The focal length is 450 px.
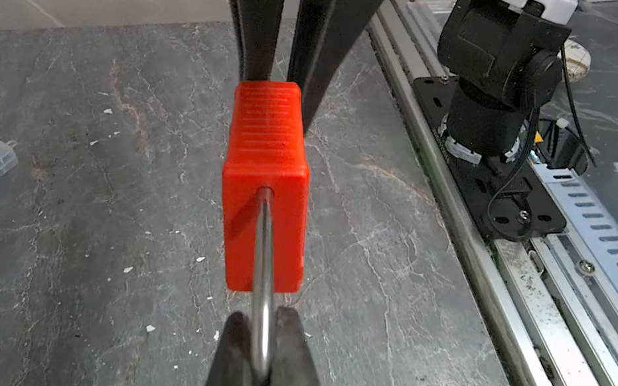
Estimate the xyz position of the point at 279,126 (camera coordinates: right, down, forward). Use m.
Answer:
(-0.008, -0.017, 0.116)

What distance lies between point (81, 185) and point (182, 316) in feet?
0.537

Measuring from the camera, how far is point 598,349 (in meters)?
0.347

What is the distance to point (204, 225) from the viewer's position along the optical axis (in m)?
0.387

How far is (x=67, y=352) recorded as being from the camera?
0.318m

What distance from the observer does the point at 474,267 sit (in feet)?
1.262

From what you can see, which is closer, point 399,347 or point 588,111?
point 399,347

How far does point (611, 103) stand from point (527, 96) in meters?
0.221

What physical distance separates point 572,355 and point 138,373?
286mm

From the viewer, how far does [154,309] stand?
1.115 feet

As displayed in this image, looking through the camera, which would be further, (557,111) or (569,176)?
(557,111)

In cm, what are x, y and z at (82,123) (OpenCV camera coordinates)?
(-24.6, -7.1, 45.8)

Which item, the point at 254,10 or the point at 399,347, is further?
the point at 399,347

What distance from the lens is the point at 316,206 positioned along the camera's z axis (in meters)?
0.407

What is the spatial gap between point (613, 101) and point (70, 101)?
60.3 cm

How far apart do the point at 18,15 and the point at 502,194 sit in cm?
68.7

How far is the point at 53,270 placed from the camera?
352mm

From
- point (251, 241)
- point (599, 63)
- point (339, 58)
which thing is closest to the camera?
point (251, 241)

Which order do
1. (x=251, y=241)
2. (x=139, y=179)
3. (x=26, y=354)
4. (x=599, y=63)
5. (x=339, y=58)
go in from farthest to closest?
(x=599, y=63) → (x=139, y=179) → (x=26, y=354) → (x=339, y=58) → (x=251, y=241)

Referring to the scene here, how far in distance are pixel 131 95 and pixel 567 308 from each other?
1.460ft

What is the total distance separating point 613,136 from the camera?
47.6 centimetres

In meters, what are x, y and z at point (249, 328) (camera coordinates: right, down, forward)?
(-0.012, 0.023, 0.091)

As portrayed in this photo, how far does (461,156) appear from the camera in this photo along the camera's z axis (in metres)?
0.433
